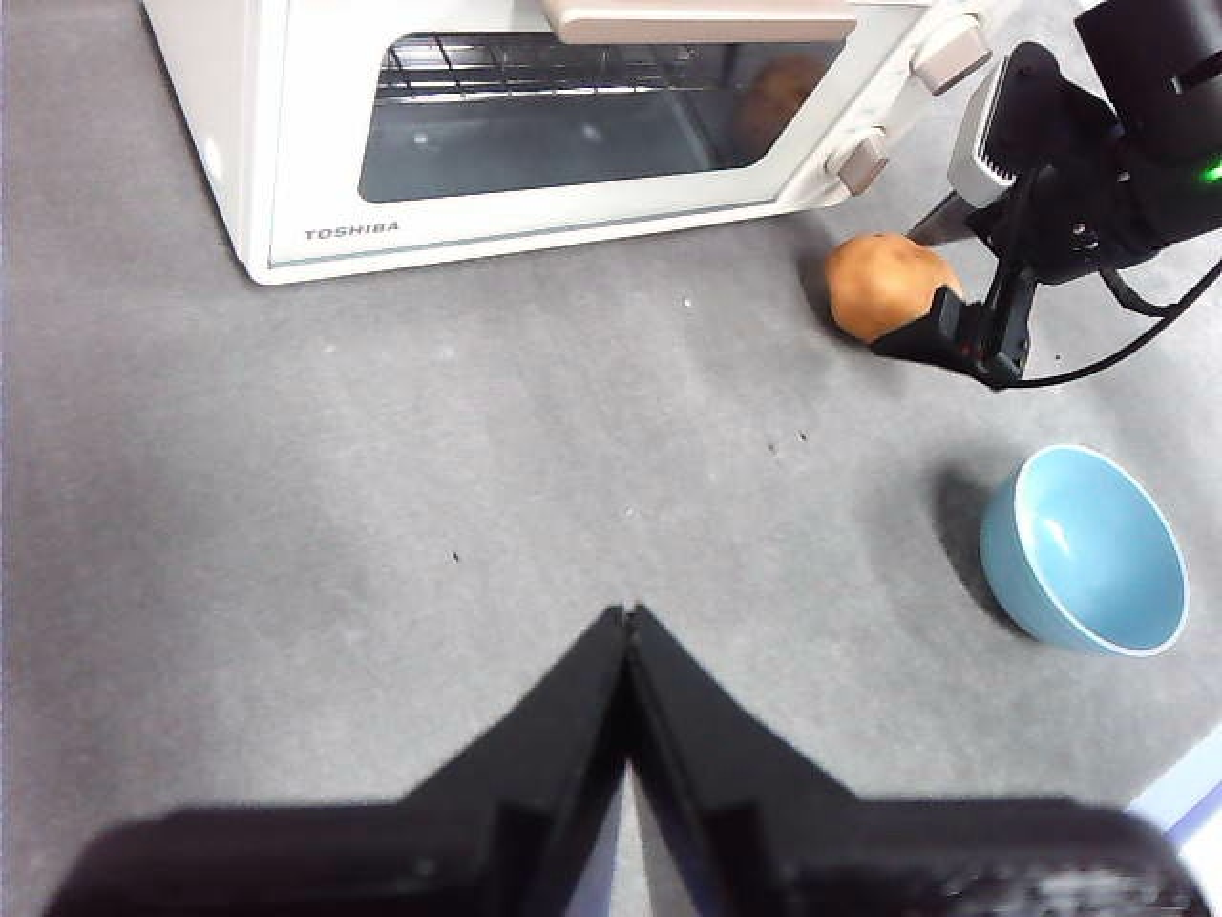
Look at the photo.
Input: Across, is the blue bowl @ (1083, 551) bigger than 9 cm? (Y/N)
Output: Y
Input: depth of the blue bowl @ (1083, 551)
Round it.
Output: ~52 cm
